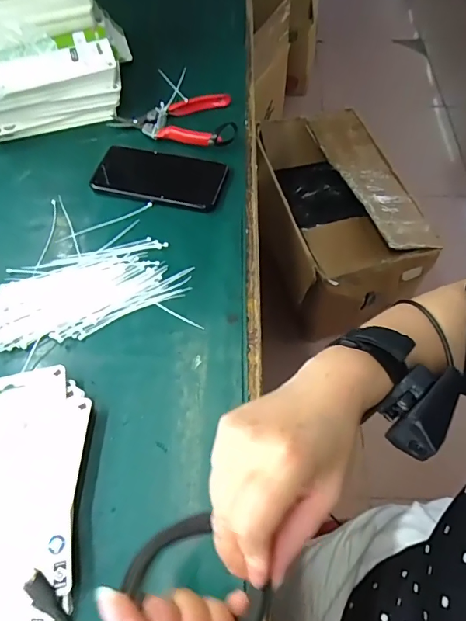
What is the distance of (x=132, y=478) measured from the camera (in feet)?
1.182

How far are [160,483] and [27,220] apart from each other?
346 millimetres

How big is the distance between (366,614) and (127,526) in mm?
232

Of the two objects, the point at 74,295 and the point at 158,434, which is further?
the point at 74,295

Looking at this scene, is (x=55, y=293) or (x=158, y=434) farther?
(x=55, y=293)

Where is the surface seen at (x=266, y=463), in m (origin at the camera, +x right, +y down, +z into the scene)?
(0.018, 0.080, 0.224)

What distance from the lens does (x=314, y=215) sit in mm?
1281

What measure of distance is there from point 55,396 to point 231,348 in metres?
0.164

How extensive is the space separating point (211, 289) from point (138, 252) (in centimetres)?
9.6

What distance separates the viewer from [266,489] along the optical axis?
21.7cm

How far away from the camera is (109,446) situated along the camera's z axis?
0.375 m

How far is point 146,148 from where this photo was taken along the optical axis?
548 millimetres

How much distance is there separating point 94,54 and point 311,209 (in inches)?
32.99

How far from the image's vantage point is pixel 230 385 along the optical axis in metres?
0.392

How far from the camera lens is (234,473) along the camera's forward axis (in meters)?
0.236

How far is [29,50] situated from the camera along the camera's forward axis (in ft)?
1.769

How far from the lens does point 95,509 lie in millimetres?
351

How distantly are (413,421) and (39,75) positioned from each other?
575mm

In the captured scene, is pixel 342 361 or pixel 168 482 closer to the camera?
pixel 342 361

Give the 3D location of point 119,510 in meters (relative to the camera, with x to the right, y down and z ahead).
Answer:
(-0.091, 0.162, 0.348)

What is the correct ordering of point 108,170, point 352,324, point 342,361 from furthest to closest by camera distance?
point 352,324
point 108,170
point 342,361

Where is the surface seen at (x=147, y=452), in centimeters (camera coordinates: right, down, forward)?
(-7.3, 12.2, 37.0)

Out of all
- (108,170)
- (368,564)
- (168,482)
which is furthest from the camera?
(108,170)
